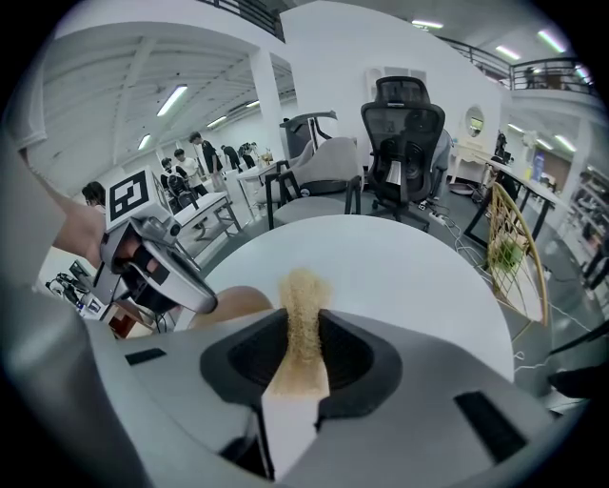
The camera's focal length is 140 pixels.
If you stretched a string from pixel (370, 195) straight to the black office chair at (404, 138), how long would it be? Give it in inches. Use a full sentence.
Pixel (370, 195) and the black office chair at (404, 138) are 44.0 inches apart.

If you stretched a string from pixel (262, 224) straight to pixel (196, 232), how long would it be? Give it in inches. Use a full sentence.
Pixel (262, 224) and pixel (196, 232) are 37.0 inches apart.

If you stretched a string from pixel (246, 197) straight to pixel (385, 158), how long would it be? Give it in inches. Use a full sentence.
Pixel (246, 197) and pixel (385, 158) are 80.9 inches apart.

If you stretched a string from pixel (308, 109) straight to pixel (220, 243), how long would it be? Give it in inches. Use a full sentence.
Pixel (308, 109) and pixel (220, 243) are 115.0 inches apart.

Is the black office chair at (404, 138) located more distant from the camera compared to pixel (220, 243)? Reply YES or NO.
NO.

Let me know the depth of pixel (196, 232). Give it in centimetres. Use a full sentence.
Pixel (196, 232) appears at a camera distance of 168.0 centimetres.

